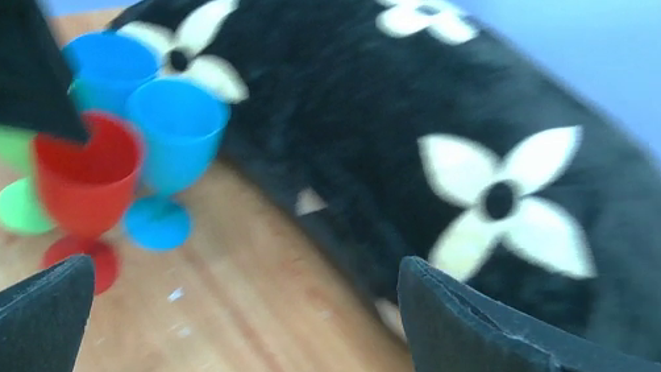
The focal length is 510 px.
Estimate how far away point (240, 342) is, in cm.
50.4
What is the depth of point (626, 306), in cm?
39.0
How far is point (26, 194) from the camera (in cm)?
54.1
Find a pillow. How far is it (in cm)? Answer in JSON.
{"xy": [391, 123], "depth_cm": 46.1}
